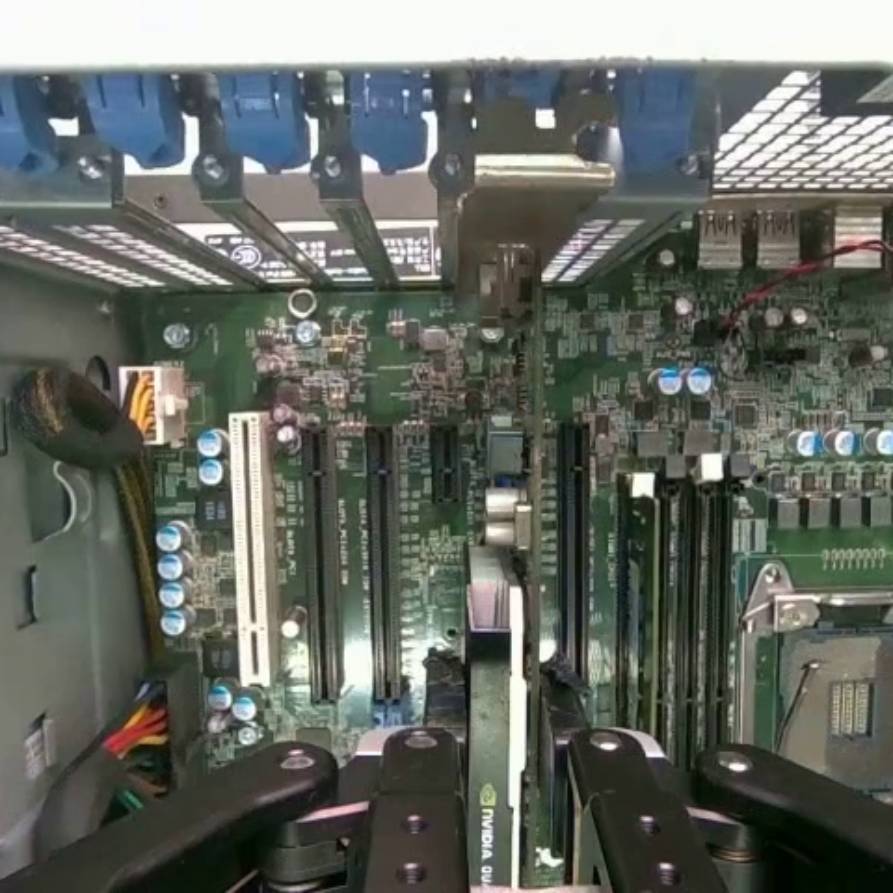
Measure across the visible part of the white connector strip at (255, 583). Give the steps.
Actual size: about 8.5 cm
Edge pixels: (249, 413), (260, 686)
Size in the image = sqrt((260 - 249)^2 + (686 - 413)^2) = 273 px
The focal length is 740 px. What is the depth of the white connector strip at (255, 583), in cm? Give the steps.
Distance = focal length * actual size / size in the image = 740 * 8.5 / 273 = 23.0 cm
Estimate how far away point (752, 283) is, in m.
0.234
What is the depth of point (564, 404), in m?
0.238
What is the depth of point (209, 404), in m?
0.234
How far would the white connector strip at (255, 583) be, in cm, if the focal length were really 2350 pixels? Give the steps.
Distance = focal length * actual size / size in the image = 2350 * 8.5 / 273 = 73.2 cm
